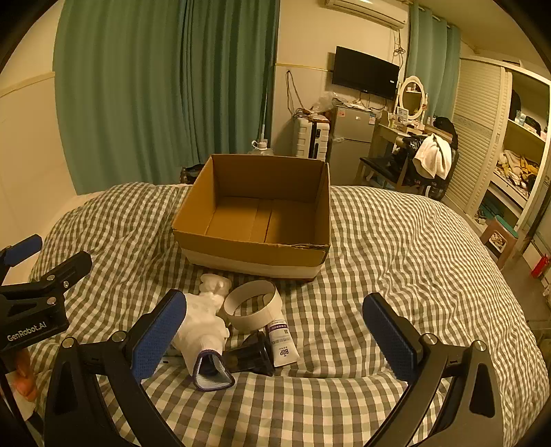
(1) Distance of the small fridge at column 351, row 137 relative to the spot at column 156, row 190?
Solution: 178.2 cm
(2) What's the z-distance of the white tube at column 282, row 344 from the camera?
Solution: 24.4 cm
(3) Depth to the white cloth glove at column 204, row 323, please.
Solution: 21.2 cm
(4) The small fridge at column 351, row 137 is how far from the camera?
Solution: 174.5 cm
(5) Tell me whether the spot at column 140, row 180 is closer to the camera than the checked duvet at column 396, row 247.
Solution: no
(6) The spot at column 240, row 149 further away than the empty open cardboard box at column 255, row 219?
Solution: yes
